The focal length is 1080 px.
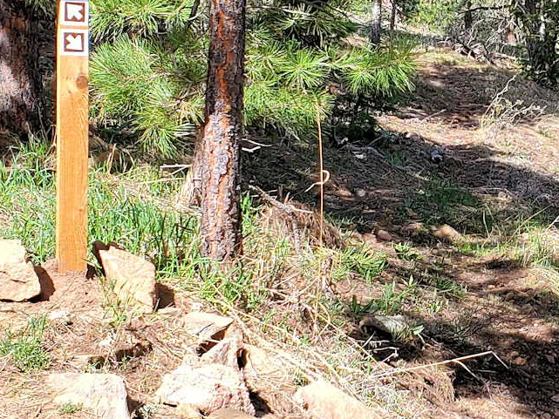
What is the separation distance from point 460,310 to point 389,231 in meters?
1.27

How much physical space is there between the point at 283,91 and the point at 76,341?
195 centimetres

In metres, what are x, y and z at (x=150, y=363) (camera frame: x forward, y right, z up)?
(5.23, -0.56, -0.69)

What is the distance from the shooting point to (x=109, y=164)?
24.3 ft

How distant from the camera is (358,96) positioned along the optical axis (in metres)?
10.6

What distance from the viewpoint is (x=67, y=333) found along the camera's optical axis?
5315 millimetres

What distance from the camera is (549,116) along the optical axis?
14.3 m

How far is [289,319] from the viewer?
5962 millimetres

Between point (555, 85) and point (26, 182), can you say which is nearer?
point (26, 182)

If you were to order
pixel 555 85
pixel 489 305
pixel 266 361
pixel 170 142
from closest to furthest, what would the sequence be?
pixel 266 361, pixel 170 142, pixel 489 305, pixel 555 85

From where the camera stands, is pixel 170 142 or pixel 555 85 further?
pixel 555 85

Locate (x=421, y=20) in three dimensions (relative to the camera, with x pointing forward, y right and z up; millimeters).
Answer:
(23666, 3152, 4215)

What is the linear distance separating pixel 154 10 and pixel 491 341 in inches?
133

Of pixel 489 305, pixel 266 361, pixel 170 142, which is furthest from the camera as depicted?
pixel 489 305

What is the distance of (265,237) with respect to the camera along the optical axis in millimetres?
6340

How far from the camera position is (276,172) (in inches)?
379

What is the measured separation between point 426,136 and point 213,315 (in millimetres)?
7453

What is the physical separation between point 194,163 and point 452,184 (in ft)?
16.4

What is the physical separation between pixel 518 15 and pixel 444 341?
373 inches

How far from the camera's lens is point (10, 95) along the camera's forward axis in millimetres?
8591

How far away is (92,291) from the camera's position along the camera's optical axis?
5652mm

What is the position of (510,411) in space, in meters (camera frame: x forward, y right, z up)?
(6.81, 1.46, -1.28)
